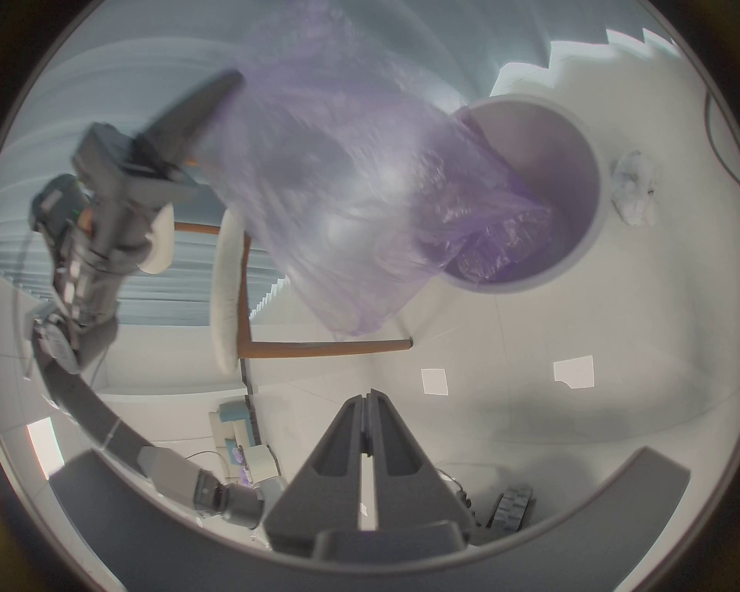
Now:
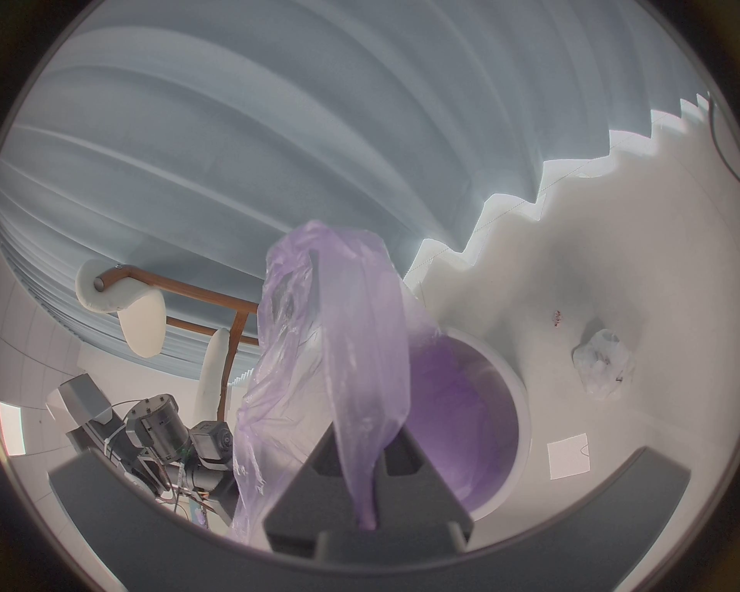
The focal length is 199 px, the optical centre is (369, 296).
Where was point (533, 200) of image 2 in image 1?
[546, 67]
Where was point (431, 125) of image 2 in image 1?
out of view
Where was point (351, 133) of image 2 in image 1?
out of view
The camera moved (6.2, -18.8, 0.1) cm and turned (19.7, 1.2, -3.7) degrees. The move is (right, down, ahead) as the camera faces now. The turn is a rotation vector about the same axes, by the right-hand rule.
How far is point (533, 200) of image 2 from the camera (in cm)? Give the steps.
In image 1: (546, 67)
Lens distortion: too large to triangulate
Estimated depth ≈ 33.3 cm
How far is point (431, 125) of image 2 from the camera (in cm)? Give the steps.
In image 1: out of view, so can't triangulate
Estimated depth ≈ 27.6 cm
